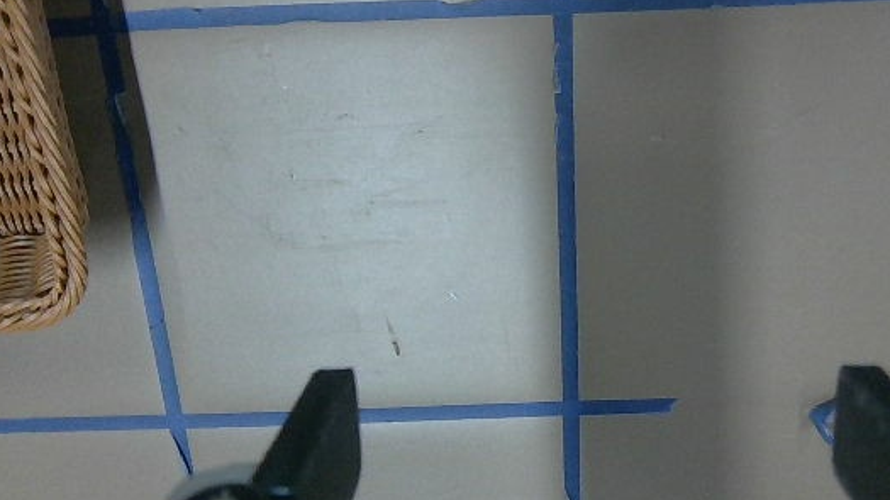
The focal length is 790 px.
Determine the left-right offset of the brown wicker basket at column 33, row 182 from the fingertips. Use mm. My estimate is 281 millimeters to the left.
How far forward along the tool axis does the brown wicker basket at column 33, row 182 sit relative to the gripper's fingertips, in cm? That'd be 25.1 centimeters.
